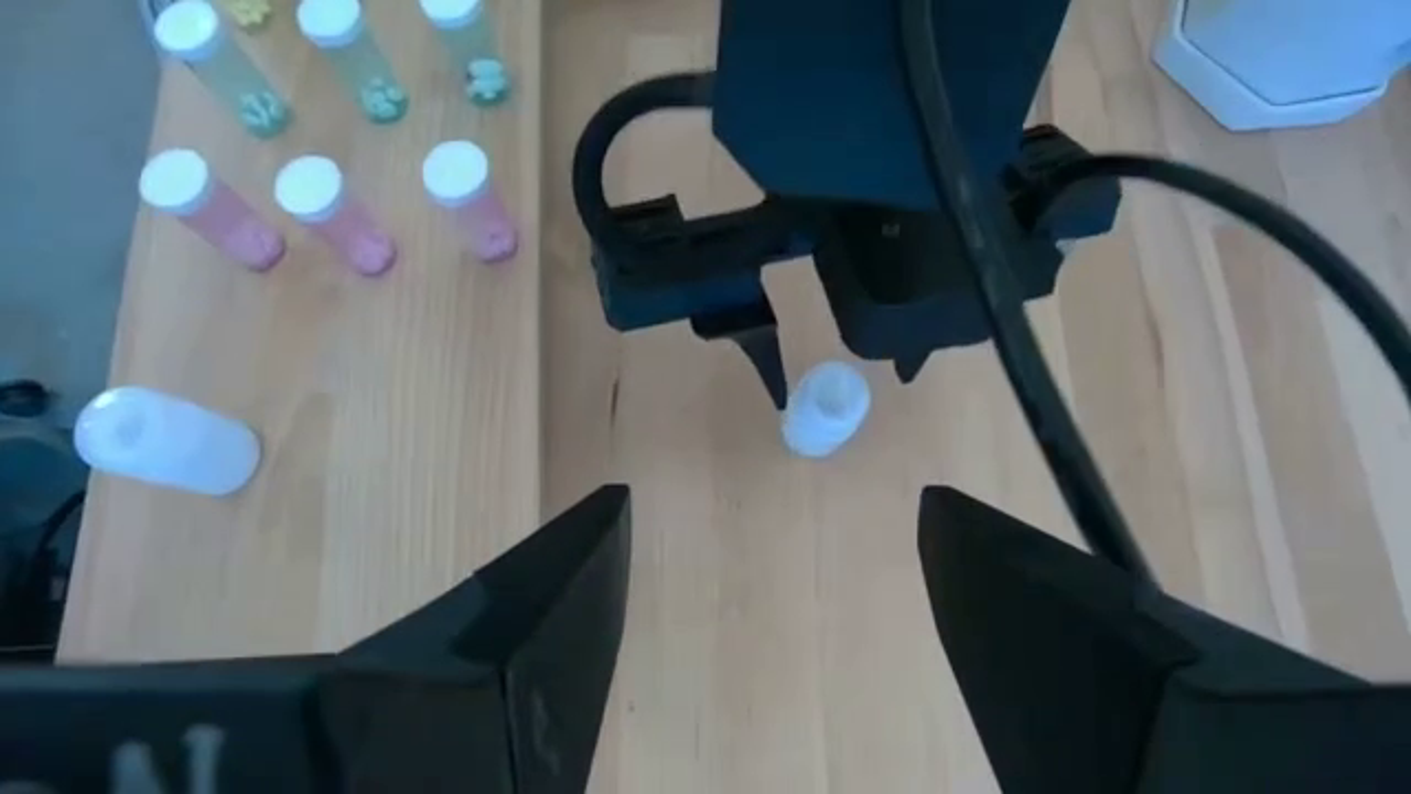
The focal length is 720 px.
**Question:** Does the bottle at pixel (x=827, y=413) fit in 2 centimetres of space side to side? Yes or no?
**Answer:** No.

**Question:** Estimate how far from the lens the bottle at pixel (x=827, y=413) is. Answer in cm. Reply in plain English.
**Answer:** The estimated depth of the bottle at pixel (x=827, y=413) from the camera is 31.7 centimetres.

